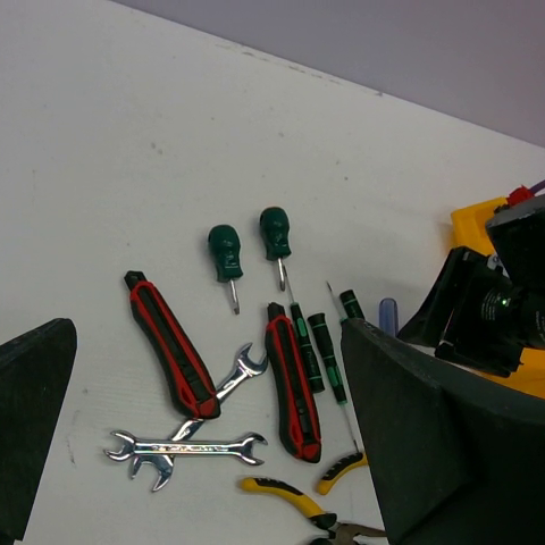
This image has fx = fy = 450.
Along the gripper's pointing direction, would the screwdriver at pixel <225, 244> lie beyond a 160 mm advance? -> yep
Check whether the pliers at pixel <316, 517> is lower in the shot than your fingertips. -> yep
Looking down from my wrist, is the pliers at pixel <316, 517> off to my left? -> nope
